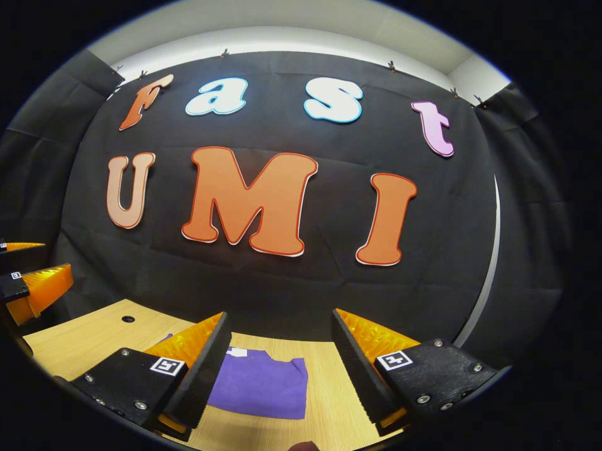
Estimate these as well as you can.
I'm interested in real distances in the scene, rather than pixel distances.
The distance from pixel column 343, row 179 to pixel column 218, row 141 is 36.2 cm.
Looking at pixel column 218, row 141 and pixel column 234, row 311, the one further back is pixel column 234, row 311.
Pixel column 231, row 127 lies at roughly 48.7 cm from the camera.
